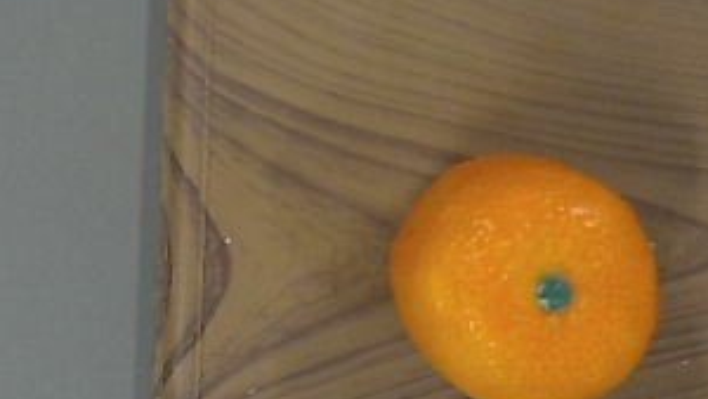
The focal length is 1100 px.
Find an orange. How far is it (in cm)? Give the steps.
Location: (522, 267)
Edges: (392, 284), (657, 284)
Span in the image = 657 - 392 = 265 px
Physical span ≈ 7.1 cm
Distance = focal length × physical span / span in the image = 1100 × 7.1 / 265 = 29.5 cm
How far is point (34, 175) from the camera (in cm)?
34.9
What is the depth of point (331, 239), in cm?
34.2
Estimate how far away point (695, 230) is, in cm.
34.2
